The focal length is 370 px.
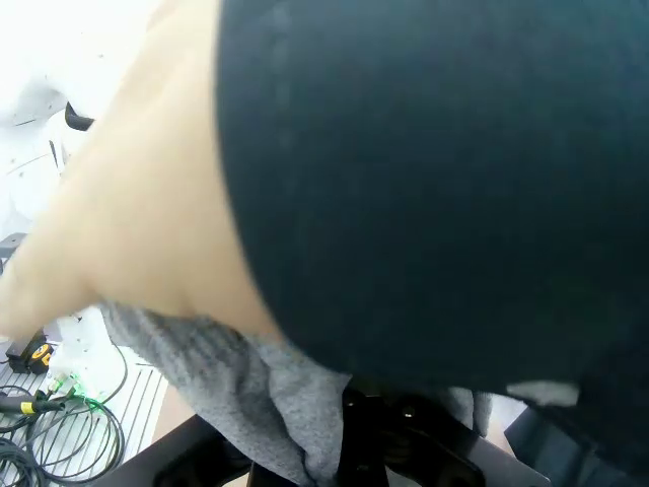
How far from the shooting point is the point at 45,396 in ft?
1.88

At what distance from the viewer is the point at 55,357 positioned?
66.2 cm

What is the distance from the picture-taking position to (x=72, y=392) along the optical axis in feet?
2.06

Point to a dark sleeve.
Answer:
[436,183]

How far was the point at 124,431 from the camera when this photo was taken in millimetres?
622

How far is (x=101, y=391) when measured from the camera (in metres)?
0.68

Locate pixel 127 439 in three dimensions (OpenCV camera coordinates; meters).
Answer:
(-0.398, 0.376, 0.605)

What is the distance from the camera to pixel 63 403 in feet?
1.90

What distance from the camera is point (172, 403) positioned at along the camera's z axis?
1.844 feet

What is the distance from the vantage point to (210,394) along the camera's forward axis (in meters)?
0.07

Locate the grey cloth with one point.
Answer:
[255, 386]

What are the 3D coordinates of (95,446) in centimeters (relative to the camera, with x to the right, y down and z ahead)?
(-46.1, 39.0, 57.0)
